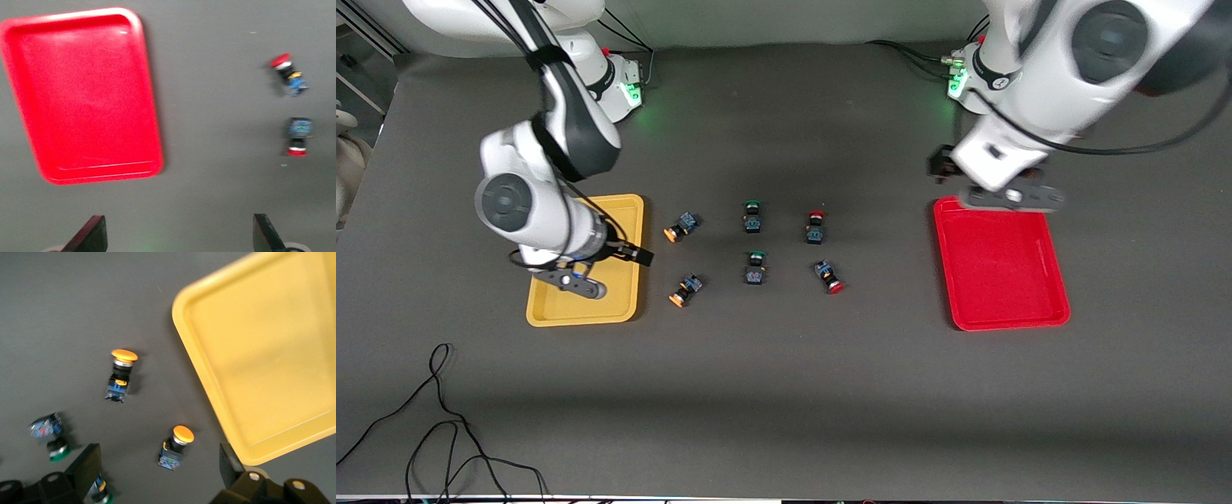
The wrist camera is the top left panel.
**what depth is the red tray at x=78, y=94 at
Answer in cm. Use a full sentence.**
The distance between the lens and the red tray at x=78, y=94 is 50.9 cm.

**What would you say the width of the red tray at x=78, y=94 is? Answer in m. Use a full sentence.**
The estimated width of the red tray at x=78, y=94 is 0.271 m.

